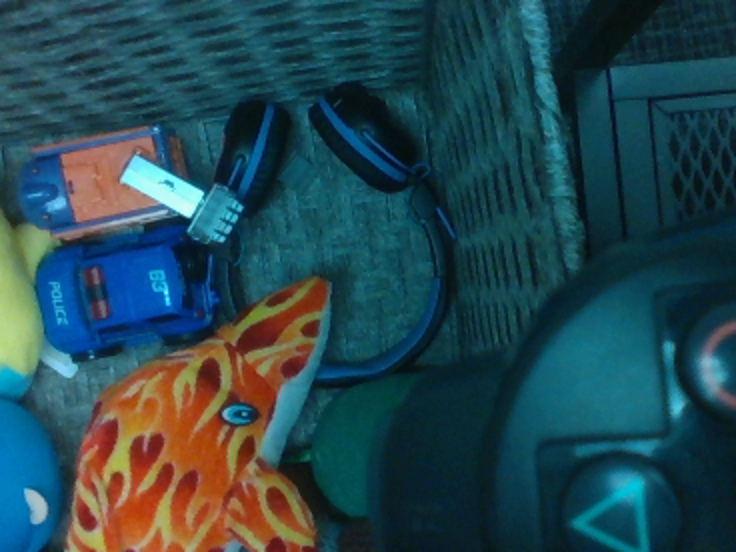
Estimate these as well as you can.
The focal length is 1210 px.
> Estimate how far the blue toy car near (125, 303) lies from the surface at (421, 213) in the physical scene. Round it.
I'd say 14cm.
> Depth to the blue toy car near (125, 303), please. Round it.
56cm.
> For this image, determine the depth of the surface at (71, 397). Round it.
Its depth is about 60cm.
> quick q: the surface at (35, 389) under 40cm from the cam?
no
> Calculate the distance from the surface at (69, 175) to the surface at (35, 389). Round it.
Around 11cm, point to point.
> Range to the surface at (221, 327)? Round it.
It's 59cm away.
